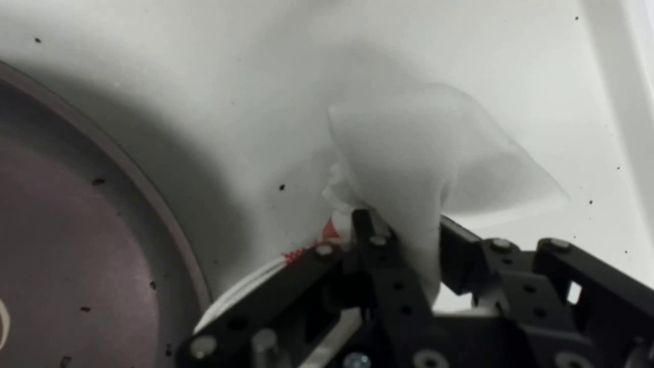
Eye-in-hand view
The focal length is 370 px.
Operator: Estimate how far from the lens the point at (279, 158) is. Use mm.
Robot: 226mm
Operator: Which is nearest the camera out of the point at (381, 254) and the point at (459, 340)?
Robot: the point at (459, 340)
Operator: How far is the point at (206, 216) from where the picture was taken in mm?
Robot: 223mm
